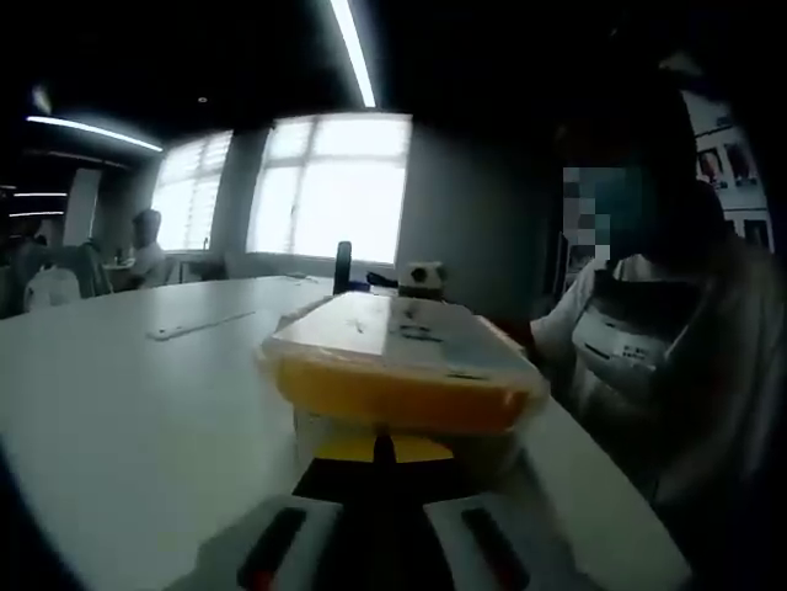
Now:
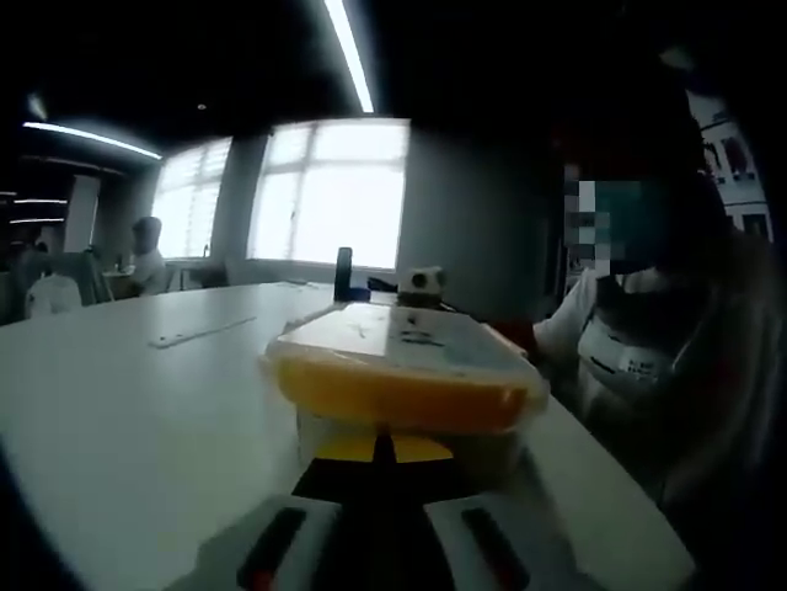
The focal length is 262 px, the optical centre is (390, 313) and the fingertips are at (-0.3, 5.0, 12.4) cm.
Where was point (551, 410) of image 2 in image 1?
[549, 410]
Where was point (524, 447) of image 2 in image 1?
[522, 447]
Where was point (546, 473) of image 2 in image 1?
[544, 473]
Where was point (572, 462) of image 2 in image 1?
[569, 458]
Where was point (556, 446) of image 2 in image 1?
[553, 446]
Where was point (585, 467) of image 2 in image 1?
[582, 468]
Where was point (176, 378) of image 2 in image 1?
[175, 372]
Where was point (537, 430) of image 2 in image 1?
[535, 430]
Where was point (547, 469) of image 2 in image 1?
[545, 469]
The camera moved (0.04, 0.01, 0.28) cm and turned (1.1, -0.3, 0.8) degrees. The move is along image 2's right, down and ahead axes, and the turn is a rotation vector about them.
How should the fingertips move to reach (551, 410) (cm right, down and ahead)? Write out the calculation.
Match in image 1: (549, 410)
Lens distortion: too large to triangulate
Depth by eye ≈ 25.4 cm
Right of the camera ≈ 19.3 cm
Down from the camera ≈ 11.6 cm
Offset = (right, down, depth) − fingertips = (19.3, 11.6, 25.4) − (-0.3, 5.0, 12.4) = (19.6, 6.6, 13.0) cm
If I closed now, would that point be between the fingertips? no
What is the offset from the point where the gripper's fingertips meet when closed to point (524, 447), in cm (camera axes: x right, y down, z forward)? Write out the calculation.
Match in image 1: (522, 447)
Lens distortion: too large to triangulate
Depth by eye ≈ 18.7 cm
Right of the camera ≈ 11.8 cm
Down from the camera ≈ 11.9 cm
Offset = (right, down, depth) − fingertips = (11.8, 11.9, 18.7) − (-0.3, 5.0, 12.4) = (12.1, 6.9, 6.3) cm
If I closed now, would that point be between the fingertips? no
